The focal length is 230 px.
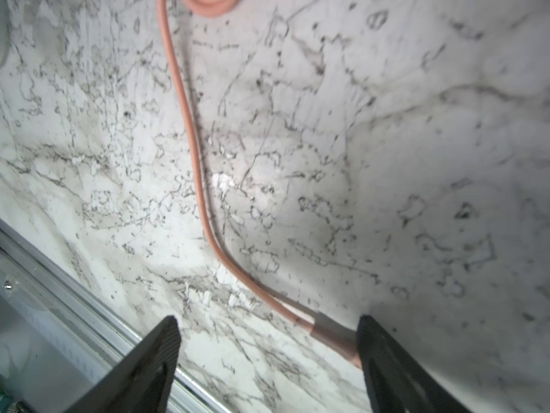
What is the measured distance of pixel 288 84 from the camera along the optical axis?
3.23 inches

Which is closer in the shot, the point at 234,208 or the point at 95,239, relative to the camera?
the point at 234,208

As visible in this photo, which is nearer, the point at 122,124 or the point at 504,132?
the point at 504,132

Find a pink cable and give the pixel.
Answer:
[333, 340]

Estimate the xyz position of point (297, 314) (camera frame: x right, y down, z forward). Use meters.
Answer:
(0.011, 0.049, 0.113)

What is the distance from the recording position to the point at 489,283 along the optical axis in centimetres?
7.8

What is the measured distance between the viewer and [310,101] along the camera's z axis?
0.08 m

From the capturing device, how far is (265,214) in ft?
0.34

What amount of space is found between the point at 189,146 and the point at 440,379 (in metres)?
0.14

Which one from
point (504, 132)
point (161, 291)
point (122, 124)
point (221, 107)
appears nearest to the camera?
point (504, 132)

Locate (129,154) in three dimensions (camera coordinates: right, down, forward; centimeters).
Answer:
(-8.0, -2.7, 12.3)

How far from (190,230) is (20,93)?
0.15m

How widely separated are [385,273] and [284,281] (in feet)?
0.14

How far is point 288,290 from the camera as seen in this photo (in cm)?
11.1

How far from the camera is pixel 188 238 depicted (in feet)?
0.41

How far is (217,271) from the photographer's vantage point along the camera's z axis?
4.92 inches

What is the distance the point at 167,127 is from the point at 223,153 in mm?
32

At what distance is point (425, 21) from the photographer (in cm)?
6.4
